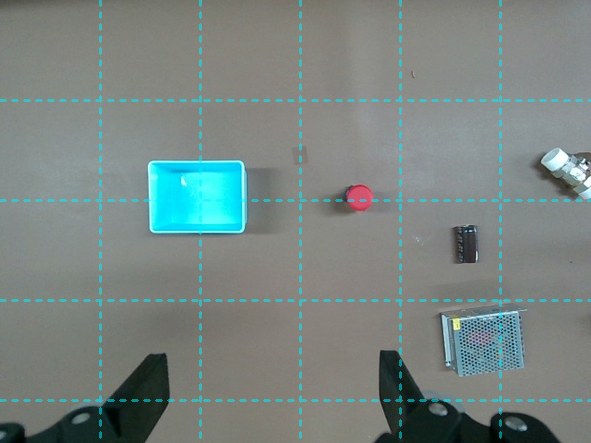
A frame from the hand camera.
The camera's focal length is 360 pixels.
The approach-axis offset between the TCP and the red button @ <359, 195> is 0.37 m.
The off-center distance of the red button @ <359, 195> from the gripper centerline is 0.10 m to the right.
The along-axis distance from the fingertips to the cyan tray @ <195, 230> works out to 0.40 m.
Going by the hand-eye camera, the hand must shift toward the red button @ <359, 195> up.
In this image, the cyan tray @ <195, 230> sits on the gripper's left.
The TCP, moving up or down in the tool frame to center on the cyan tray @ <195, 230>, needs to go 0.02 m up.
